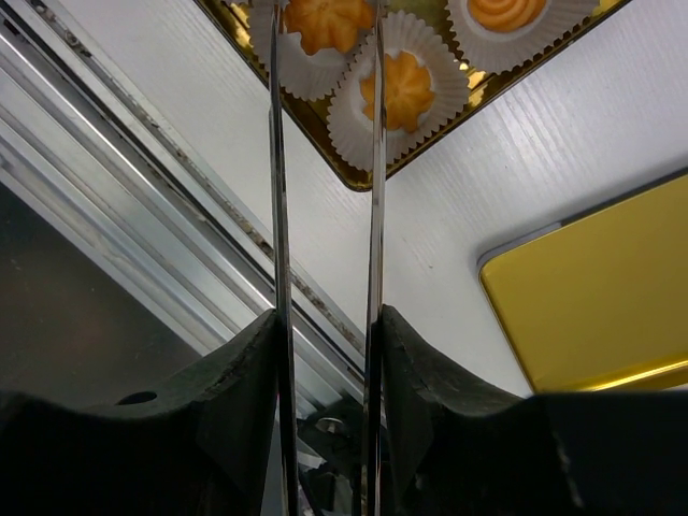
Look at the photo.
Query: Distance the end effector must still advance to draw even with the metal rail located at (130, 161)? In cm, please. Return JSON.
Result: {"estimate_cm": 16.0}
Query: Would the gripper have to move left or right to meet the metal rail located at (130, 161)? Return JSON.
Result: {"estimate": "left"}
